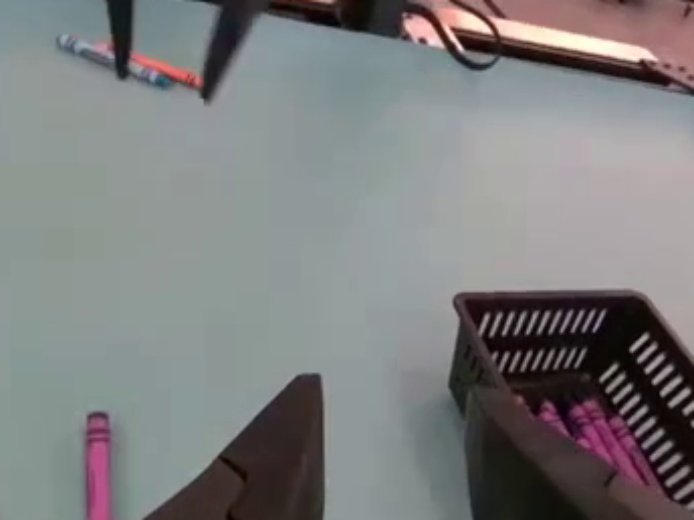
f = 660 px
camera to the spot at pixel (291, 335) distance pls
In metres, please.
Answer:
0.320 m.
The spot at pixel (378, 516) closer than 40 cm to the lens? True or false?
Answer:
True.
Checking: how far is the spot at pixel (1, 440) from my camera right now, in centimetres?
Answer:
24.0 cm.
